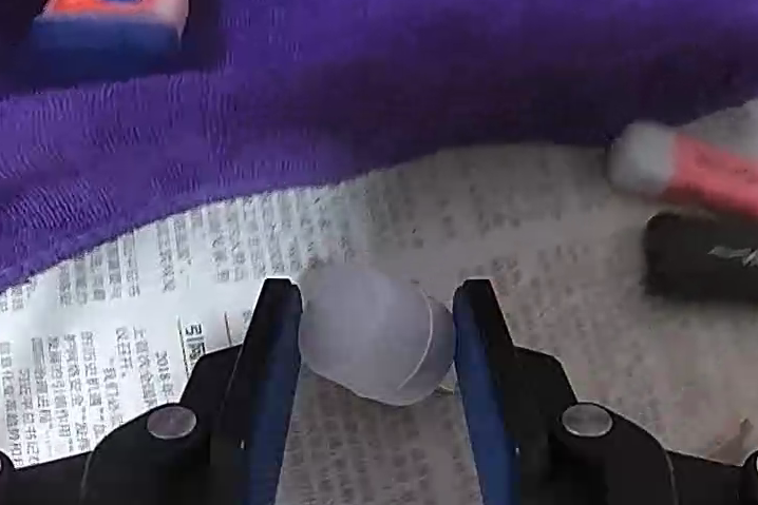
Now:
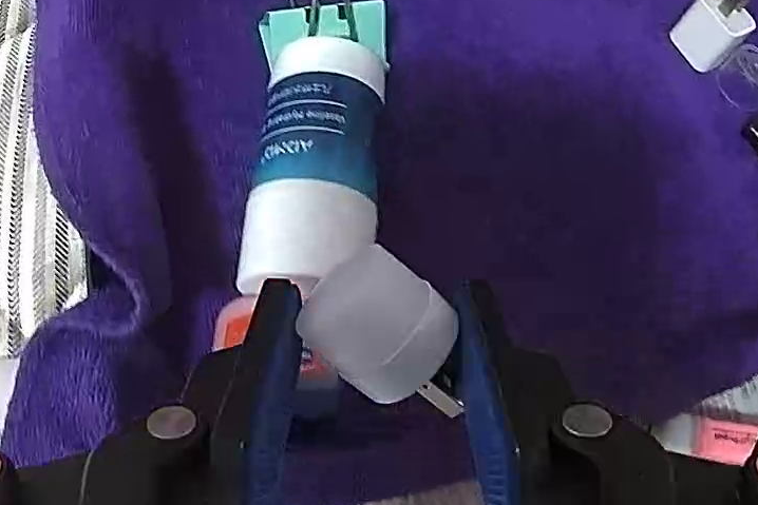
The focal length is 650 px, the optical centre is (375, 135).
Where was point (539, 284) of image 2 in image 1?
out of view
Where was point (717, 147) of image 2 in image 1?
out of view
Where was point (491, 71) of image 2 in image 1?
out of view
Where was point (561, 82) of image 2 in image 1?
out of view
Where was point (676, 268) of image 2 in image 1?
out of view
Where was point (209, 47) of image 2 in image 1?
out of view
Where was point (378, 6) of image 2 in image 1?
out of view
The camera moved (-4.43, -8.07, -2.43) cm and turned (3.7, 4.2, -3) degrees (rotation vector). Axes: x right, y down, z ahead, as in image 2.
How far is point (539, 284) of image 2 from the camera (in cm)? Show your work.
In image 1: out of view, so can't triangulate
Estimated depth ~ 20.5 cm
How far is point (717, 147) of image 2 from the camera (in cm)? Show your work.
In image 1: out of view, so can't triangulate
Estimated depth ~ 25.5 cm
